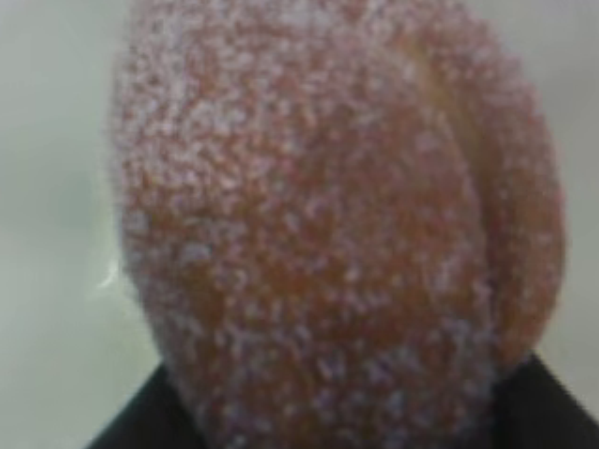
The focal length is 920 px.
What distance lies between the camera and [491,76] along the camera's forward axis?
9.1 centimetres

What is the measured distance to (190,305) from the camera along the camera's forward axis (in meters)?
0.08

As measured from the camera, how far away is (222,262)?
8.0cm

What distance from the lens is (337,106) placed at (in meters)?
0.08

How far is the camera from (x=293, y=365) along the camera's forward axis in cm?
8.1

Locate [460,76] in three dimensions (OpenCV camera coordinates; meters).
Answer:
(0.016, -0.015, 0.090)

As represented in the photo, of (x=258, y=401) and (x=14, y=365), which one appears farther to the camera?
(x=14, y=365)

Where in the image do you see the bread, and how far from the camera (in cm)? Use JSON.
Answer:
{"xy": [322, 188], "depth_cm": 8.1}

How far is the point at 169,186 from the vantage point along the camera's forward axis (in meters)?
0.08

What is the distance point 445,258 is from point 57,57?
8.13 inches

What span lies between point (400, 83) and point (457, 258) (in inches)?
0.69

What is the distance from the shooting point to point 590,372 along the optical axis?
303mm

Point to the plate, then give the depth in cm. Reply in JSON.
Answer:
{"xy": [14, 282], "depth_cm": 27.3}

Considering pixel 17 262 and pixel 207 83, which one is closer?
pixel 207 83

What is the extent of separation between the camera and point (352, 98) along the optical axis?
0.273ft

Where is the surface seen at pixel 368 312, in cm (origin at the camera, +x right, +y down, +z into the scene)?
(0.6, 0.8, 8.2)

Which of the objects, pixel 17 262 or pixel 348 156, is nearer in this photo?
pixel 348 156

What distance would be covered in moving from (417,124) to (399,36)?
0.036 feet
